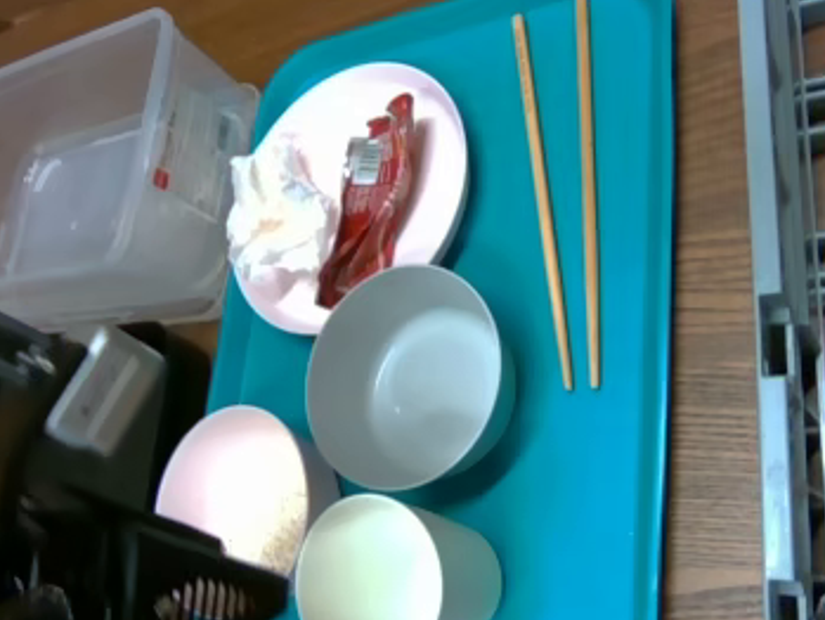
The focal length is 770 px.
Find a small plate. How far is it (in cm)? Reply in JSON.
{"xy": [327, 117], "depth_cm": 52.3}
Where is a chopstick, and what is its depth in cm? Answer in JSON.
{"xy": [521, 34], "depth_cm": 46.6}
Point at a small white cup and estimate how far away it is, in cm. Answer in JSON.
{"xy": [400, 573], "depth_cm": 32.8}
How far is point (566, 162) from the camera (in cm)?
43.3
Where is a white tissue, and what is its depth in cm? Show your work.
Pixel: (284, 218)
Edge pixels: (282, 136), (282, 294)
Apparent size = 294 - 136 = 158 px
Real size ≈ 11.2 cm
Distance from the camera = focal length * real size / apparent size = 770 * 11.2 / 158 = 54.6 cm
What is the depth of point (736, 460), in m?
0.349
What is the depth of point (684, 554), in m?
0.351
